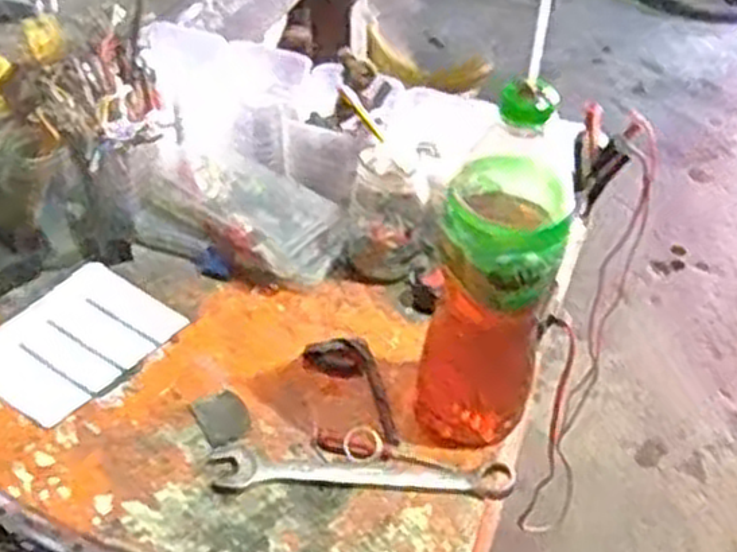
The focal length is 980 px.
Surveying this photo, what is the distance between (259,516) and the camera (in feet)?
2.118

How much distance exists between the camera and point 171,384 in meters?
0.725

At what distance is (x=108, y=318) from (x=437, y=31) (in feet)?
5.307

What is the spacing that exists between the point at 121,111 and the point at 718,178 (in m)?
1.266

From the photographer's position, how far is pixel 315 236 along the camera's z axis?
79.9cm

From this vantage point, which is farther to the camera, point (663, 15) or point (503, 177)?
point (663, 15)

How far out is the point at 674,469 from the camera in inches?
50.56

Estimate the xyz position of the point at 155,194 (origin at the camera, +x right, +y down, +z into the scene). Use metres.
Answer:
(-0.182, -0.070, 0.835)

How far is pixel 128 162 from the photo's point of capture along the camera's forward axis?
807 mm

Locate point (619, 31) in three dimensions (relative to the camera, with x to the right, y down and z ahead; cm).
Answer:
(54.3, -53.0, 212.7)

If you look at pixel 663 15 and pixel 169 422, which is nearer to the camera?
pixel 169 422

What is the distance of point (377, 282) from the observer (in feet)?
2.681

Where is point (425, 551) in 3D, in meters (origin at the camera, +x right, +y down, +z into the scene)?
(0.037, 0.178, 0.631)

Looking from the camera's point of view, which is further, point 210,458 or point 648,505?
point 648,505

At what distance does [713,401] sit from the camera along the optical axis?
4.485 feet

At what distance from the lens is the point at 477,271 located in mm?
594

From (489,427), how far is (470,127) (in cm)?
32.1

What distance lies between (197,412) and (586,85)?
149.1cm

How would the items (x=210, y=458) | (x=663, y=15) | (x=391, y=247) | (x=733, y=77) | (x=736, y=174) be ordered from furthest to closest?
(x=663, y=15) > (x=733, y=77) > (x=736, y=174) > (x=391, y=247) > (x=210, y=458)

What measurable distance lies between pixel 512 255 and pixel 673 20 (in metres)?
1.820

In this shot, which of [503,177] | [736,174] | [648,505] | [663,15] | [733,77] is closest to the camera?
[503,177]

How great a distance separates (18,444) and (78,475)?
52mm

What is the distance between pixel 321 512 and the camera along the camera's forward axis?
64.8 cm
